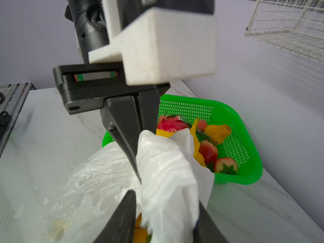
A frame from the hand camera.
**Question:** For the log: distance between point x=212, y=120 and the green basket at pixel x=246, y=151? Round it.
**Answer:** approx. 15 centimetres

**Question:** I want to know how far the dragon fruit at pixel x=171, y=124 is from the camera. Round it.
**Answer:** approx. 38 centimetres

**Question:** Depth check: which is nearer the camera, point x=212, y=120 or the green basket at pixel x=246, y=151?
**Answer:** the green basket at pixel x=246, y=151

